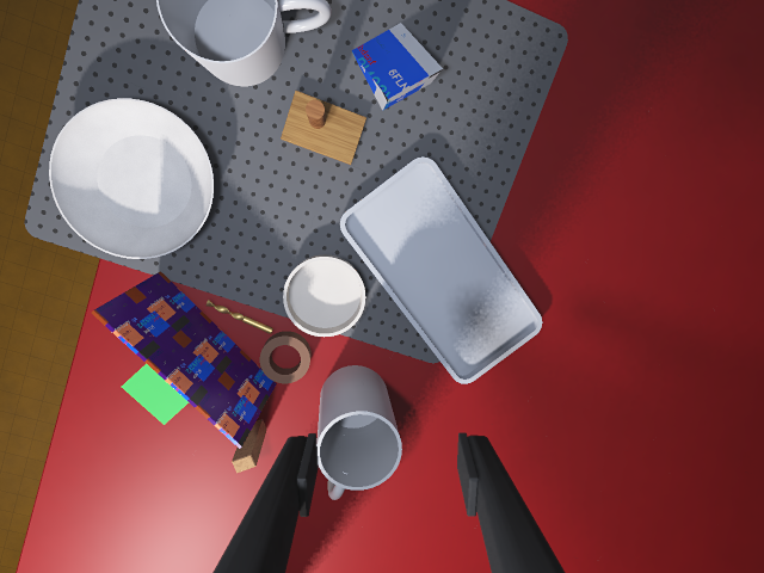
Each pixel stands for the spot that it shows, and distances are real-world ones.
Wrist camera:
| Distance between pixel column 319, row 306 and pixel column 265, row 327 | 0.059 m |
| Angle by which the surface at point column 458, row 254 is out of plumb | 90 degrees |
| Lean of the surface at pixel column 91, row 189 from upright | 56 degrees |
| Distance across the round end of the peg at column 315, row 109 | 0.016 m |
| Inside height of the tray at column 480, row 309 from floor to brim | 0.011 m |
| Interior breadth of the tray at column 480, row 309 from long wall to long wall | 0.105 m |
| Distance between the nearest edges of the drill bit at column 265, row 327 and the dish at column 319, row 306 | 0.025 m |
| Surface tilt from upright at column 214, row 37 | 90 degrees |
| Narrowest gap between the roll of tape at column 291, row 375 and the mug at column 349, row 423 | 0.025 m |
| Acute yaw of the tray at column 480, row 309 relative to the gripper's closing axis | 54 degrees |
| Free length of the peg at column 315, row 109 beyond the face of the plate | 0.055 m |
